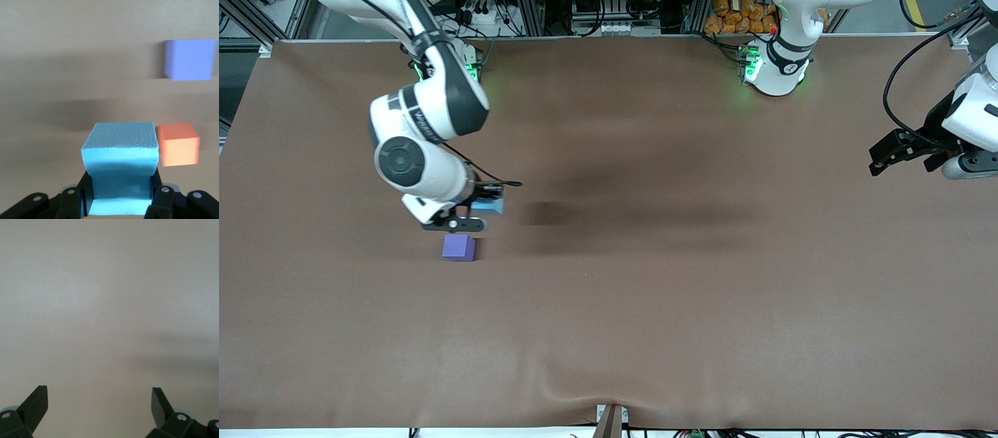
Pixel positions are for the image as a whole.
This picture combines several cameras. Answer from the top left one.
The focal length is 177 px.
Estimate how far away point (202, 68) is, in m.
0.268
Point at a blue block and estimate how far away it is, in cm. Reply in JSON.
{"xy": [120, 150], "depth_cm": 13.0}
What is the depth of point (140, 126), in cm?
17.4
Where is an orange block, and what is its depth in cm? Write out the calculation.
Position in the image: (179, 144)
Opposite edges: (177, 123), (181, 165)
Span in the image = sqrt((181 - 177)^2 + (165 - 123)^2) = 42 px
Real span: about 8.4 cm
Depth = focal length * real span / span in the image = 177 * 8.4 / 42 = 35.4 cm
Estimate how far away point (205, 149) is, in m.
0.399
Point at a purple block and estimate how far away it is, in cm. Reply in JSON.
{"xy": [189, 60], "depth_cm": 26.2}
